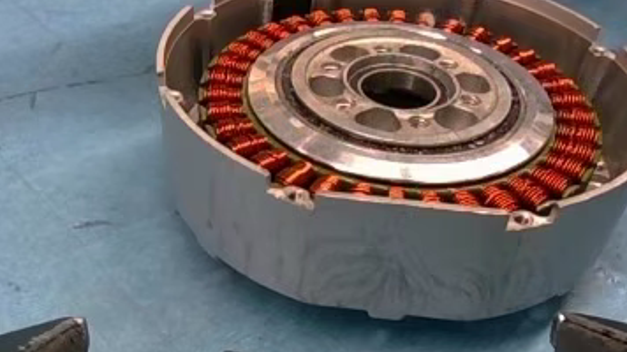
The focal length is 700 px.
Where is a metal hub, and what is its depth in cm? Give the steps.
Position in the image: (379, 102)
Edge pixels: (248, 99), (551, 108)
Size in pixels = √((551 − 248)² + (108 − 99)²) = 303 px
True size ≈ 6.0 cm
Distance from the camera = focal length × true size / size in pixels = 700 × 6.0 / 303 = 13.9 cm
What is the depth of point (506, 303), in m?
0.116
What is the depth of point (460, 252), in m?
0.106
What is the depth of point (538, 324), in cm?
13.2
